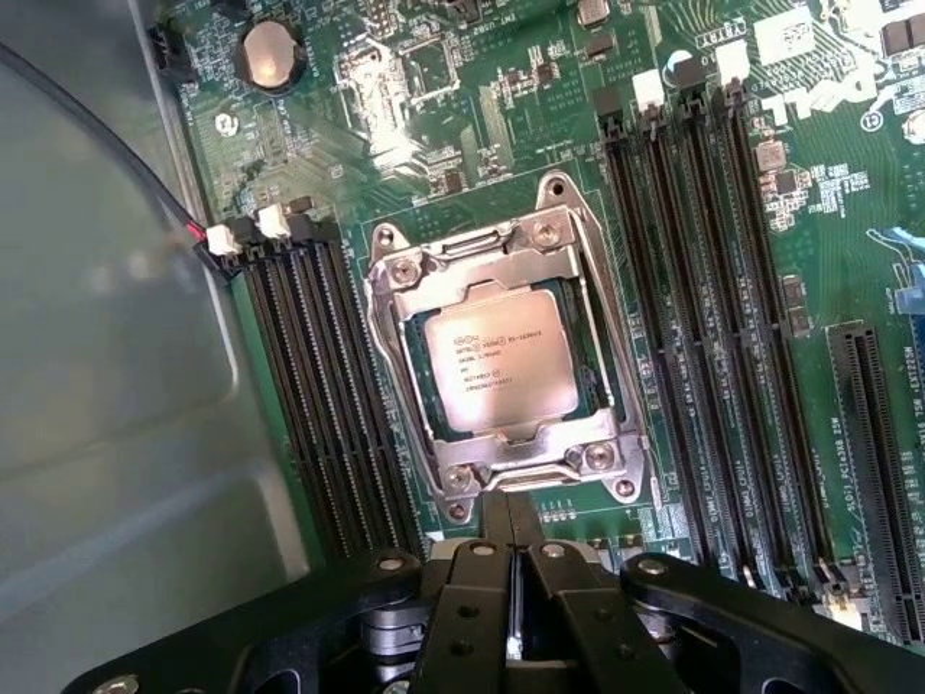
For the green motherboard seen at 434,130 to reach the location of the cpu seen at 496,359, what distances along the camera's left/right, up/down and forward/back are needed? I need it in inches. Round it.

1 inch right / 3 inches down / 0 inches back

Can you confirm whether the cpu is narrower than 3.4 inches?

yes

